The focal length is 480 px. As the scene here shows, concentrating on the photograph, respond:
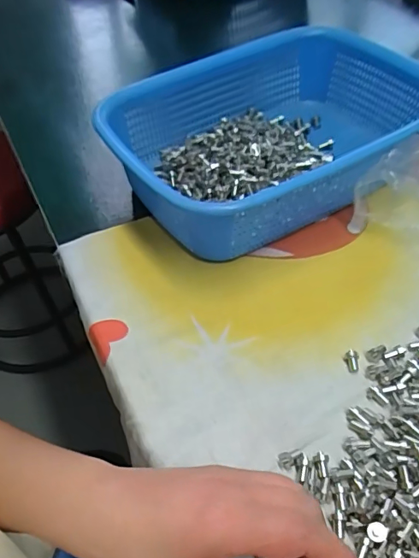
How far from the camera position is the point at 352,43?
1.736 ft

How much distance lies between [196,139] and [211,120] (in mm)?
38

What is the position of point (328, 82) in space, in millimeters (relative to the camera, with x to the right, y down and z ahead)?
(129, -204, 567)

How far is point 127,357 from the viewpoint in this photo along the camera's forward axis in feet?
1.15

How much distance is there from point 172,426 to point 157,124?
0.32 m

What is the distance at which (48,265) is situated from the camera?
4.981 feet

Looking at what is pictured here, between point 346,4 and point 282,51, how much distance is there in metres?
0.33

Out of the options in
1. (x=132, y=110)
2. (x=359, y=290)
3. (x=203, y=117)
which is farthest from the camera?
(x=203, y=117)

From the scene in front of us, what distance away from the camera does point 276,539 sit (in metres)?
0.20

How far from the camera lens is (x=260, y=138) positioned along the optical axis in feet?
1.65

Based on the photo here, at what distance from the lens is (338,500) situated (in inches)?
10.38

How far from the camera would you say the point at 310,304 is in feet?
1.22

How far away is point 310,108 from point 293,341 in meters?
0.33

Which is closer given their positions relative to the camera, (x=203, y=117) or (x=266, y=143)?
(x=266, y=143)

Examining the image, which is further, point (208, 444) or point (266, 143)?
point (266, 143)

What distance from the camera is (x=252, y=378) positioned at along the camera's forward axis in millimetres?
333

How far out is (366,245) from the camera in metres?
0.41

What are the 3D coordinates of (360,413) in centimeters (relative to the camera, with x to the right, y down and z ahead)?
(9.8, 8.9, 30.2)

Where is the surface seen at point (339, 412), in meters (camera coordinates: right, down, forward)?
(0.086, 0.091, 0.309)

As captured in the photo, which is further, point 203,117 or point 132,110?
point 203,117

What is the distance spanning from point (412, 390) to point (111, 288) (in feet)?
0.80

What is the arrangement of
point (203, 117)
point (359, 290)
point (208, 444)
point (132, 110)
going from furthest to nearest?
1. point (203, 117)
2. point (132, 110)
3. point (359, 290)
4. point (208, 444)

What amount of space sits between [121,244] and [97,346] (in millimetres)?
114
